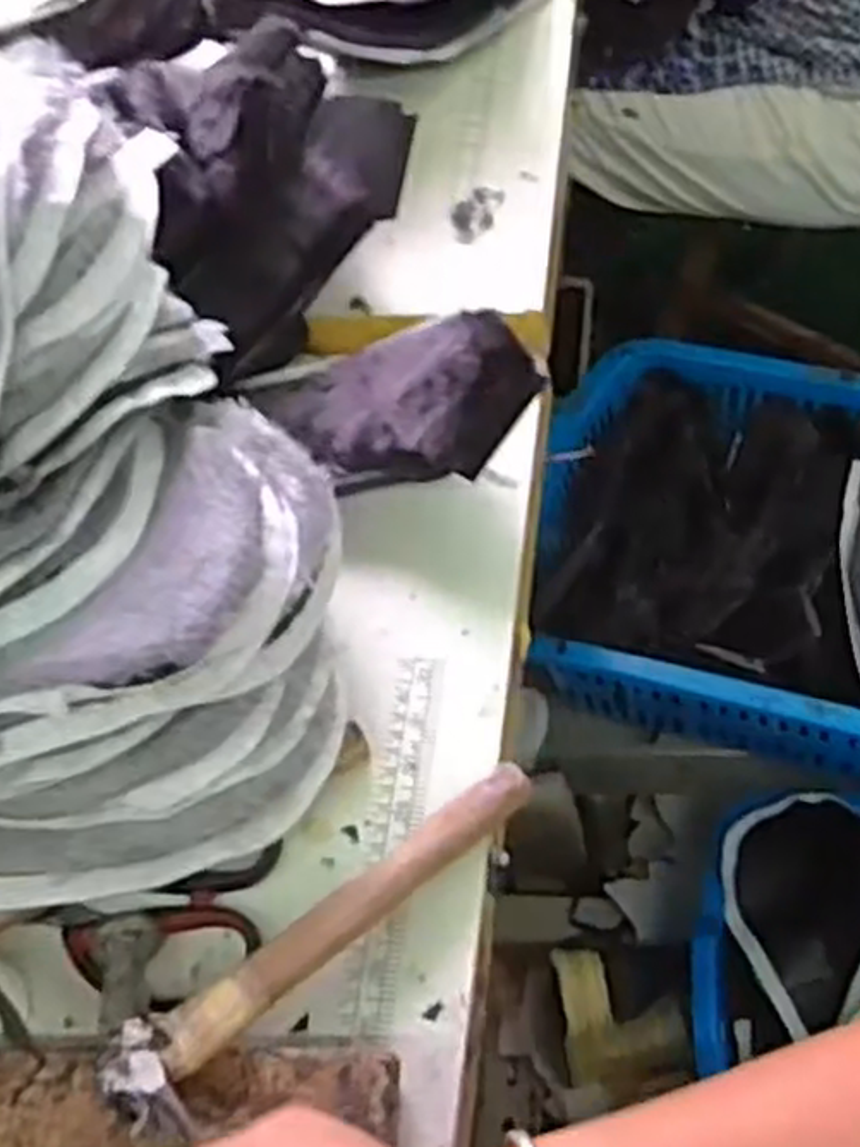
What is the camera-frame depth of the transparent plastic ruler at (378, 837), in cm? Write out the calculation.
Edge pixels: (419, 656), (359, 1036)
True size parallel to the image plane: about 19.0 cm
Apparent size = sqrt((419 - 359)^2 + (1036 - 656)^2) = 385 px
Focal length: about 1130 px
Distance from the camera = focal length * true size / apparent size = 1130 * 19.0 / 385 = 55.8 cm
